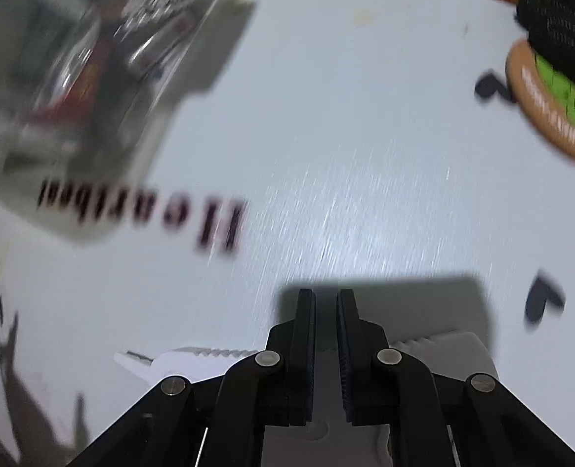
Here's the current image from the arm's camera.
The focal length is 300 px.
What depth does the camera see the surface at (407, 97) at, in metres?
0.155

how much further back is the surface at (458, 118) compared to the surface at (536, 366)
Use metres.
0.037

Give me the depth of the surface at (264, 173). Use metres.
0.166

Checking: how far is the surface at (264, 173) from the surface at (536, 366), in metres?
0.184

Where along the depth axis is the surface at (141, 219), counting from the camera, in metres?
0.183

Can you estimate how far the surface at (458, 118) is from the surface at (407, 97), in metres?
0.033

